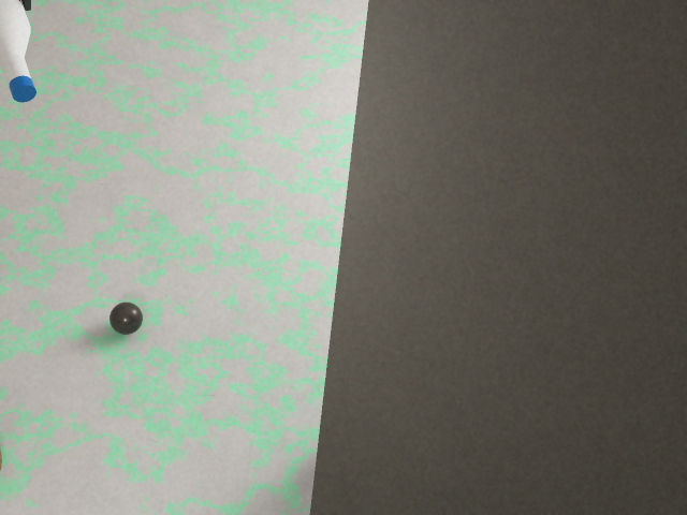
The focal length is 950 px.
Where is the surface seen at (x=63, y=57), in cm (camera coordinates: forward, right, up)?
(179.1, -52.7, 37.7)

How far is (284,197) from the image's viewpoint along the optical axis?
1.51 m

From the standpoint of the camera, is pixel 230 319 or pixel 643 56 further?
pixel 230 319

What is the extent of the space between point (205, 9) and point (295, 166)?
0.59 metres

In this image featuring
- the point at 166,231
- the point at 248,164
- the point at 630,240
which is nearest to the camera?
the point at 630,240

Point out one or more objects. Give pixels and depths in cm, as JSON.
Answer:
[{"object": "ball", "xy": [126, 318], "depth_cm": 122.6}]

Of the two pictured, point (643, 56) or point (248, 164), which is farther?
point (248, 164)

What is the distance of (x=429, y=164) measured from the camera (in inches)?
21.42

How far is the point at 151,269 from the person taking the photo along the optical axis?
1356mm

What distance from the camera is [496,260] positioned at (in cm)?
57.8

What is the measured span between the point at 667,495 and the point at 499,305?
212 millimetres

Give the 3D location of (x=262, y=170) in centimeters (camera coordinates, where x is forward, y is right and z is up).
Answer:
(156.9, -13.4, 14.4)

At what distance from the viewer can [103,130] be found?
1.62 metres

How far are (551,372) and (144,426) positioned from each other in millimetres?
647

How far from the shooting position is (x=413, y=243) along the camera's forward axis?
0.58 m

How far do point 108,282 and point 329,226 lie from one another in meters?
0.35

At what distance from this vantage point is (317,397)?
1200 mm

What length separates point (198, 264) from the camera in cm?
137.4
